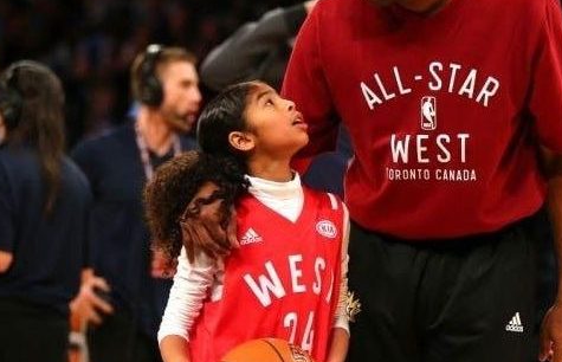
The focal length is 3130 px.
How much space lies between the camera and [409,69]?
7.35 meters

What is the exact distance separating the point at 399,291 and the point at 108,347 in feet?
21.1

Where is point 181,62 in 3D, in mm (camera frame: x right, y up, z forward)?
(-451, 539, 14200)

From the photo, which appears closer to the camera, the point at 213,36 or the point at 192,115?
the point at 192,115

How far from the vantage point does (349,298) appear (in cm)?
780

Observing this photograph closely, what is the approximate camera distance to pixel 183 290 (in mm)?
7983

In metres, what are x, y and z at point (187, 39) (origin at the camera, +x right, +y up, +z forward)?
(-0.93, 1.40, 30.99)

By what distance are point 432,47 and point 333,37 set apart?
355 millimetres

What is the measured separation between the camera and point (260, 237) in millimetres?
7959

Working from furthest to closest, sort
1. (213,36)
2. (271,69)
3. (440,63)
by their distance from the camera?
(213,36) > (271,69) > (440,63)

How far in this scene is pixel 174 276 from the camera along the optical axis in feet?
26.8

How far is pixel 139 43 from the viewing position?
103ft

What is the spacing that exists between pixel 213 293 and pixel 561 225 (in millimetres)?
972

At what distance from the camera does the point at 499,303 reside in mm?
7464

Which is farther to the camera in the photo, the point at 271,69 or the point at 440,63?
the point at 271,69

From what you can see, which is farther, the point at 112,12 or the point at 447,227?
the point at 112,12

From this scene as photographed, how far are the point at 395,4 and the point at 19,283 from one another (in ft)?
17.0

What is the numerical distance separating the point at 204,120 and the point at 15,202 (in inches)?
161

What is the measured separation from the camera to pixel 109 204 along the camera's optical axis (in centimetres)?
1407

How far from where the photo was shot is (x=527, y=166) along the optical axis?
24.8ft

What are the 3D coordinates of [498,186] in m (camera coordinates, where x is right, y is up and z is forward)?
(0.52, -0.01, 7.40)

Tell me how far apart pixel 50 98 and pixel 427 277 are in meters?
5.30

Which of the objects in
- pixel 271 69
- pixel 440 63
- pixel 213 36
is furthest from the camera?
pixel 213 36
